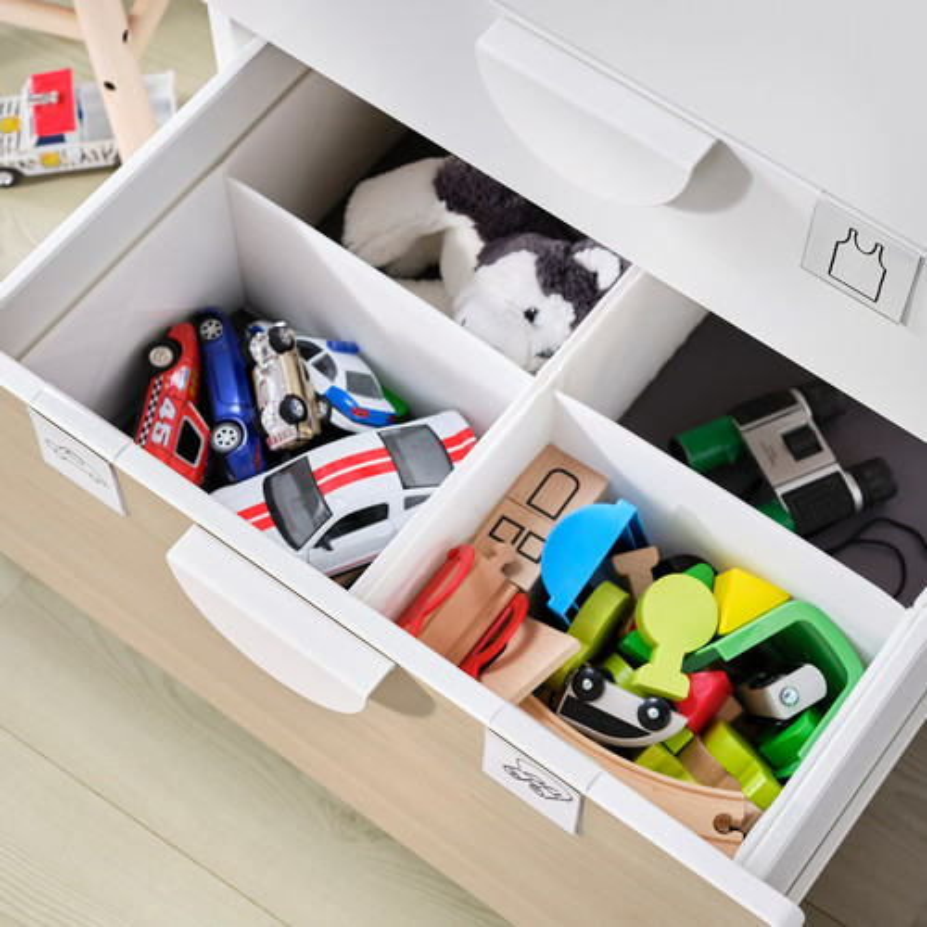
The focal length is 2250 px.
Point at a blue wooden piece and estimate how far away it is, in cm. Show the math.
Pixel: (584, 551)
Edges: (547, 607), (627, 503)
Size in pixels = √((627 - 547)² + (607 - 503)²) = 131 px
Real size ≈ 8.9 cm
Depth = focal length × real size / size in pixels = 2250 × 8.9 / 131 = 152.9 cm
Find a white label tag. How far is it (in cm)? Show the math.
Pixel: (78, 462)
Edges: (30, 416), (125, 507)
Size in pixels = √((125 - 30)² + (507 - 416)²) = 132 px
Real size ≈ 8.1 cm
Depth = focal length × real size / size in pixels = 2250 × 8.1 / 132 = 138.1 cm
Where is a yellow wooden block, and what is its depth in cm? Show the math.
Pixel: (744, 599)
Edges: (718, 605), (787, 592)
Size in pixels = √((787 - 718)² + (605 - 592)²) = 70 px
Real size ≈ 4.7 cm
Depth = focal length × real size / size in pixels = 2250 × 4.7 / 70 = 151.1 cm
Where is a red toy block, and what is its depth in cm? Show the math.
Pixel: (705, 698)
Edges: (686, 725), (722, 670)
Size in pixels = √((722 - 686)² + (725 - 670)²) = 66 px
Real size ≈ 4.4 cm
Depth = focal length × real size / size in pixels = 2250 × 4.4 / 66 = 150.0 cm
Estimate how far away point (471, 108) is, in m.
1.359
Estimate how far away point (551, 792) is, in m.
1.307
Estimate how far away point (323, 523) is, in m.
1.540
